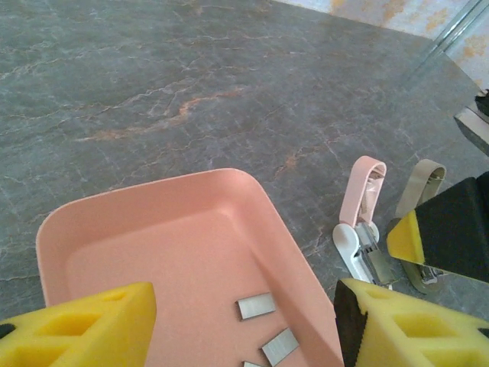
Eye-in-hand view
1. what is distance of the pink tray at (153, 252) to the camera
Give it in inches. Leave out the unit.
7.8
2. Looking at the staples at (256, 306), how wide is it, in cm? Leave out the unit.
1.2
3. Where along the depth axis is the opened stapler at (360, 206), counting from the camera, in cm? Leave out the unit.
23.7
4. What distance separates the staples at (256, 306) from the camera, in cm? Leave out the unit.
19.6
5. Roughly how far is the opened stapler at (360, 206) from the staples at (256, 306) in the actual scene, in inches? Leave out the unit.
4.4
